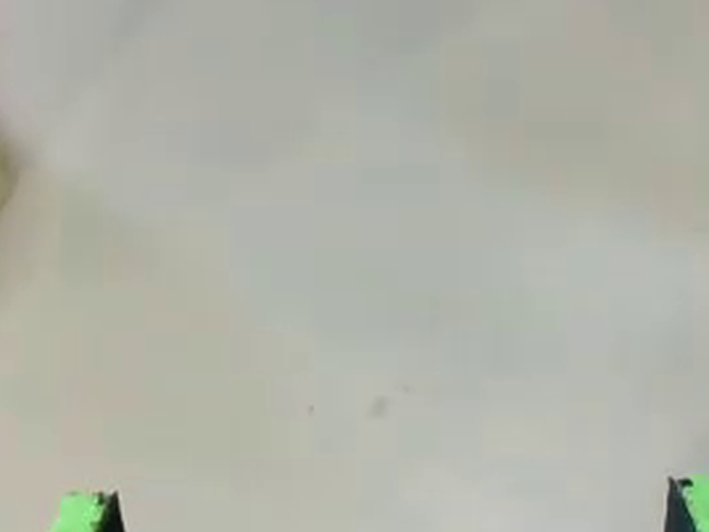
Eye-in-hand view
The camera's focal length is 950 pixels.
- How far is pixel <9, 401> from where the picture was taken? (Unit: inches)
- Looks like 14.1 inches.
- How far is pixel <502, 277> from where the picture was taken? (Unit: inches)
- Looks like 12.1 inches.
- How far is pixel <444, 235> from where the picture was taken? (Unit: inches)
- Looks like 12.6 inches.
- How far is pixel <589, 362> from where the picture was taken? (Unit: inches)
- Looks like 11.2 inches.
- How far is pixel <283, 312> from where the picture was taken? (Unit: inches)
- Looks like 13.0 inches.
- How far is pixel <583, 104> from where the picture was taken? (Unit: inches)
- Looks like 12.8 inches.
